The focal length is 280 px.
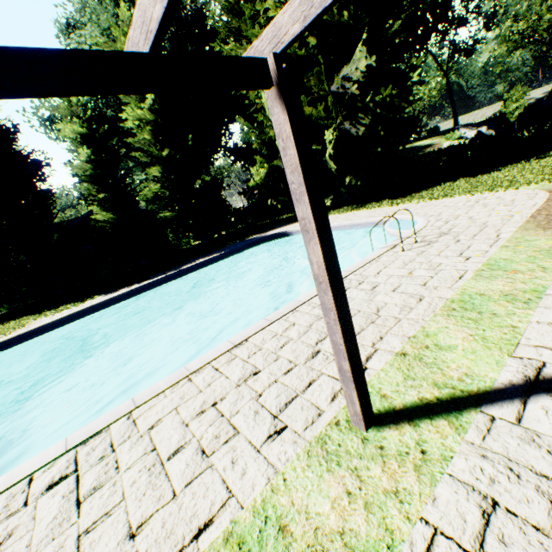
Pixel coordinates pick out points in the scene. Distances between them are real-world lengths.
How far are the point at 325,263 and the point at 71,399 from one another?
40.0 ft

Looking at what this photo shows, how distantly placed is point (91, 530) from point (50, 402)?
11.0 metres

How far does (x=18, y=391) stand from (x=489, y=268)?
15.5 m

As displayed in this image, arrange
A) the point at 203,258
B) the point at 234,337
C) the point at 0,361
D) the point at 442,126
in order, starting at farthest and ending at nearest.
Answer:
the point at 442,126 → the point at 203,258 → the point at 0,361 → the point at 234,337

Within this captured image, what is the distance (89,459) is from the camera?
3203 mm

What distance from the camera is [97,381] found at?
424 inches

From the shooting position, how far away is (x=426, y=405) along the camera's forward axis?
2.61 m

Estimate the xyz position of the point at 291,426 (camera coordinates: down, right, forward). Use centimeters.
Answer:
(154, 16, 282)

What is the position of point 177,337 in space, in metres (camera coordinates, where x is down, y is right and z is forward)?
(2.72, -4.36, 12.18)

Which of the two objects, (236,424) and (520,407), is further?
(236,424)

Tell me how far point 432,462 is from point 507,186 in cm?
1212

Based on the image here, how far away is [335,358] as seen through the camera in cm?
242

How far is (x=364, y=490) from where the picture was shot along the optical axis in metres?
2.08

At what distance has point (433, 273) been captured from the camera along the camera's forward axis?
5.25 m

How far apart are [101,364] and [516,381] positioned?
14180mm

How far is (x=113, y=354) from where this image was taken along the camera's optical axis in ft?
41.0

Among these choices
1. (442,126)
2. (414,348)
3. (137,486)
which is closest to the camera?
(137,486)

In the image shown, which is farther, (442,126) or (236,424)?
(442,126)

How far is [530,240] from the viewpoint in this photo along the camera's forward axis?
5438mm

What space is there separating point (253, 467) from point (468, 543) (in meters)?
1.61

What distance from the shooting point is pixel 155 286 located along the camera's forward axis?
13.4m

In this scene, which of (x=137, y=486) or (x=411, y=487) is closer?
(x=411, y=487)

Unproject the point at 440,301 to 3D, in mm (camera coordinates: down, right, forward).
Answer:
(392, 2532, 4254)
